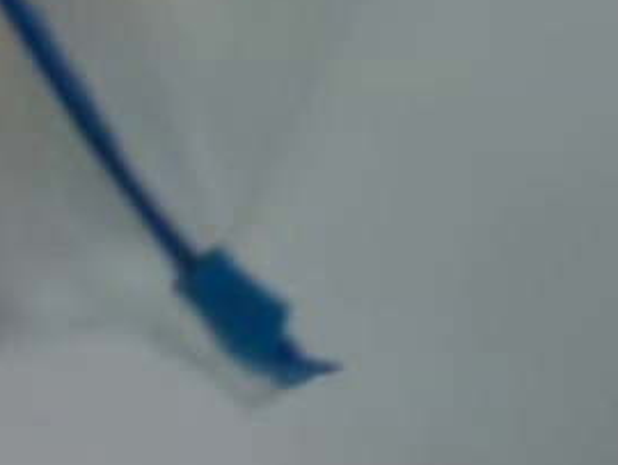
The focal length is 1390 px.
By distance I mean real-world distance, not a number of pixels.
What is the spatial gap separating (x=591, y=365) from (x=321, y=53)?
116mm

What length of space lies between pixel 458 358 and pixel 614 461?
5.4cm

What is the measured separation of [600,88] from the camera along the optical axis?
0.388 metres

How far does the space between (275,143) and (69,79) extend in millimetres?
56

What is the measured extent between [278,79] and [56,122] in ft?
0.194

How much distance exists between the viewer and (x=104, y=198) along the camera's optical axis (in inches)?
14.28

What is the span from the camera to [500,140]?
38.3 cm

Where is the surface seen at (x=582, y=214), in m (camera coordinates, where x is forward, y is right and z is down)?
(0.389, 0.077, -0.005)

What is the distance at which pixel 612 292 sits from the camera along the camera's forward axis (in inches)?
15.43

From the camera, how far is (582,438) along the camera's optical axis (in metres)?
0.391

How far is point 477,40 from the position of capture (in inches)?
14.98

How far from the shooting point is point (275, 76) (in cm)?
37.0

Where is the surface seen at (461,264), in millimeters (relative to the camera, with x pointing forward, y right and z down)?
(383, 42, 9)

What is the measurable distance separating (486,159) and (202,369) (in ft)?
0.316

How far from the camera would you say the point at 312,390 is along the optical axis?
37.6 centimetres

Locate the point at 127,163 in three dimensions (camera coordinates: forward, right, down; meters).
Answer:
(0.363, -0.047, -0.018)

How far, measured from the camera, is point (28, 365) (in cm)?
36.1

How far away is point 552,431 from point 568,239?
5.4 cm
